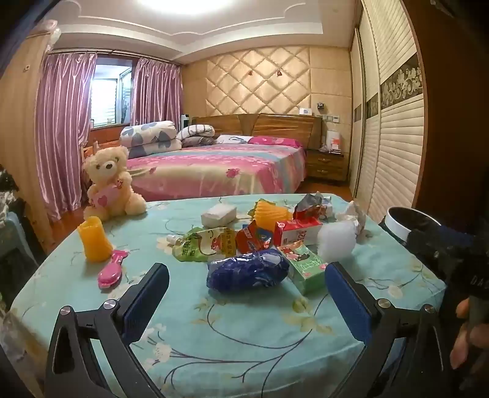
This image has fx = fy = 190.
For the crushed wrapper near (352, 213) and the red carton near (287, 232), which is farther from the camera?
crushed wrapper
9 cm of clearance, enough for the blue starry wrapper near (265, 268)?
Yes.
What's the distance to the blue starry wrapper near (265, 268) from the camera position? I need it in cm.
24.2
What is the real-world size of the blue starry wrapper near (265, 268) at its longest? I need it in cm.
11.4
